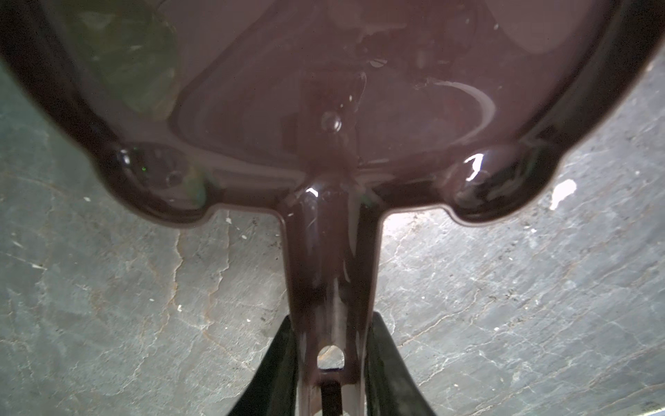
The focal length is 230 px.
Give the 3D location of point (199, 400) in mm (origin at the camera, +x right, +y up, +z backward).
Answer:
(-93, -132, -163)

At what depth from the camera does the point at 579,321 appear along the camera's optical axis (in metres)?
0.129

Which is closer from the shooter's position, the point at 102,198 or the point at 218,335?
the point at 102,198

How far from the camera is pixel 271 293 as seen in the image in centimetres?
12.2

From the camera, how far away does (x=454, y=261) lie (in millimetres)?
113

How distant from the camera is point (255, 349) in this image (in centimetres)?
14.0

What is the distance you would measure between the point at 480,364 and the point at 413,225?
0.362 feet

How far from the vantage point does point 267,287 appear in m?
0.120

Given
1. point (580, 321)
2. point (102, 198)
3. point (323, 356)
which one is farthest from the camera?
point (580, 321)

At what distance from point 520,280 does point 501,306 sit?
0.058ft

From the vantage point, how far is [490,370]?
0.147 m

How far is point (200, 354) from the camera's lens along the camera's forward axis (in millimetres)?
142

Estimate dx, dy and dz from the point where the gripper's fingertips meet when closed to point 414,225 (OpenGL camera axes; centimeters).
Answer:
(3.8, 4.0, -1.0)

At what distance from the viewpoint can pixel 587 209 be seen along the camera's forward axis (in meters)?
0.101

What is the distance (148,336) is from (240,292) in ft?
0.224

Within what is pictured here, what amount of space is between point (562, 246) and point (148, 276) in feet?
0.662

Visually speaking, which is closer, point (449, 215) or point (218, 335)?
point (449, 215)

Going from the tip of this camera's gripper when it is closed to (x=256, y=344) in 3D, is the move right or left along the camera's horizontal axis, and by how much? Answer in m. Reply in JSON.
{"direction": "left", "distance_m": 0.045}

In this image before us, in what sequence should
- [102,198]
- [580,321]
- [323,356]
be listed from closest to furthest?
[323,356] → [102,198] → [580,321]

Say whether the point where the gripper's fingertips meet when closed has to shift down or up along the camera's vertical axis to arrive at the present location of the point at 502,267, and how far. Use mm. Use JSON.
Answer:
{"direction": "up", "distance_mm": 19}

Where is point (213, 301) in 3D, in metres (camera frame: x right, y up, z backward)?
(-0.064, -0.052, -0.124)

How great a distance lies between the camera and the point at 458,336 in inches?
5.29

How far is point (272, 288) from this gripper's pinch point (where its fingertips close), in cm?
4.1

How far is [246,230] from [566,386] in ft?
0.735

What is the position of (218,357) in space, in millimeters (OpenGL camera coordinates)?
(-70, -92, -143)

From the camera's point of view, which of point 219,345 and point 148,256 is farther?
point 219,345

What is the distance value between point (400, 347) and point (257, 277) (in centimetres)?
9.4
